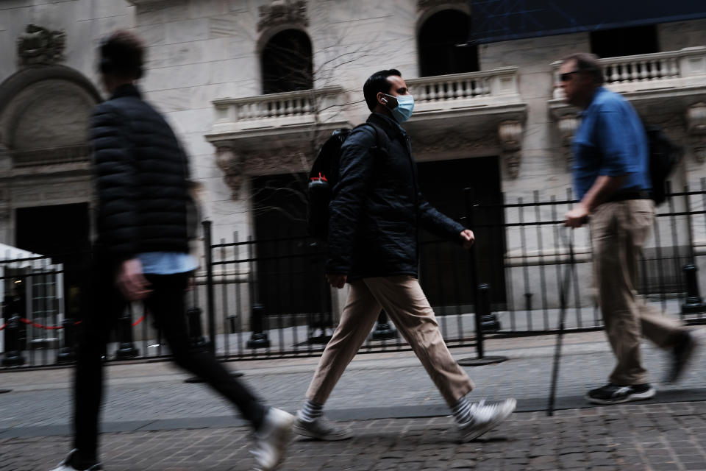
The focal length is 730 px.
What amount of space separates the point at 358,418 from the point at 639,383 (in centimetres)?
168

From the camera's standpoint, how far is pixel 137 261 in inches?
121

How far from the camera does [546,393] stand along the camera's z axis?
4883 mm

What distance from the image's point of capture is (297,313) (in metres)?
17.3

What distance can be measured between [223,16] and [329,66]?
308 centimetres

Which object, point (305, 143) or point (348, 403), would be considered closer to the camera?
point (348, 403)

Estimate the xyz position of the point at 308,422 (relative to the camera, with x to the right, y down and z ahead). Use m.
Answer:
(-0.24, 1.01, 3.97)

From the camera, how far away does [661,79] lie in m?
15.6

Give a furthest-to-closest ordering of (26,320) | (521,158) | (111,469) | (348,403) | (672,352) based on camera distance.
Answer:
1. (521,158)
2. (26,320)
3. (348,403)
4. (672,352)
5. (111,469)

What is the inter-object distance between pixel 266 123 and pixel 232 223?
262 cm

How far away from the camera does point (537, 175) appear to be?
16.5m

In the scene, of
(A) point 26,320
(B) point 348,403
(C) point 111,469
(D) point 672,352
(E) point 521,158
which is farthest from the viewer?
(E) point 521,158

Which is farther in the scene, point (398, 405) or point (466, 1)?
point (466, 1)

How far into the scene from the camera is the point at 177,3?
1839 centimetres

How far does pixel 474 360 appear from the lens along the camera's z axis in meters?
6.84

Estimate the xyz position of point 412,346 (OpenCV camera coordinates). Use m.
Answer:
(0.32, 0.59, 3.87)

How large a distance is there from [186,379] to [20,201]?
567 inches

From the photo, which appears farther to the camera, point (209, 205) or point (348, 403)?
point (209, 205)

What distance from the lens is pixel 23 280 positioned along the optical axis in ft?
45.7

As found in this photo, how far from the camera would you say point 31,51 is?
19.3m

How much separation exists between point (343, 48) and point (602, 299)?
1399 centimetres

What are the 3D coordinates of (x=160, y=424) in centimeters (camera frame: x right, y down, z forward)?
(-127, 125, 484)

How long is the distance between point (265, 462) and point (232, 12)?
16638 millimetres
